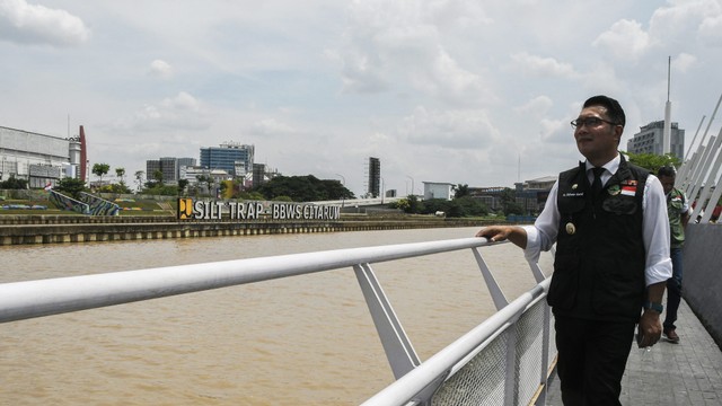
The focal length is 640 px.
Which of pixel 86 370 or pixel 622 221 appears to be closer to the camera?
pixel 622 221

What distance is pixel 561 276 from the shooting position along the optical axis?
2643 millimetres

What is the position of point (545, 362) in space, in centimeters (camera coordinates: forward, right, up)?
(386, 111, -96)

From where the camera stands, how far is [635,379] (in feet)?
15.1

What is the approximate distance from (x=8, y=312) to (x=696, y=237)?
1078cm

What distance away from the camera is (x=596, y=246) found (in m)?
2.51

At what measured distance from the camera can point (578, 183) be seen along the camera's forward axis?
8.69 ft

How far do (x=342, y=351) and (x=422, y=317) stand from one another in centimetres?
265

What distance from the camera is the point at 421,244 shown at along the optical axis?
6.72 feet

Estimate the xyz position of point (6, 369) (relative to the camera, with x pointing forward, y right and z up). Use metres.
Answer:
(7.33, -4.05, -1.90)

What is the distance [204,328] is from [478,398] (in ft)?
28.2

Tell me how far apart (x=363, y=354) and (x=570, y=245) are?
5986 millimetres

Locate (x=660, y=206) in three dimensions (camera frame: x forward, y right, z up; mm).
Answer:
(2484, 1158, -15)

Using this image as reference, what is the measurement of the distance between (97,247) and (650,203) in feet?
107

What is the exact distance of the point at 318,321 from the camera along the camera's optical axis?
998 centimetres

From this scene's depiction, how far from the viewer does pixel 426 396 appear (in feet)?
5.11

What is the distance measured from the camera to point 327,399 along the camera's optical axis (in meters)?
6.76

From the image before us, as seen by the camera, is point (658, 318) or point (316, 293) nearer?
point (658, 318)

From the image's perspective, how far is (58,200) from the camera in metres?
66.2

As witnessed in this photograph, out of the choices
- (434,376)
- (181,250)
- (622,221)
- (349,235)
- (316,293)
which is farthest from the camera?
(349,235)

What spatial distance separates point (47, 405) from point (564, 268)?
564 cm

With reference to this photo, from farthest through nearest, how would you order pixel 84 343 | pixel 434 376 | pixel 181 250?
pixel 181 250, pixel 84 343, pixel 434 376

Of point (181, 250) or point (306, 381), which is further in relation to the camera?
point (181, 250)
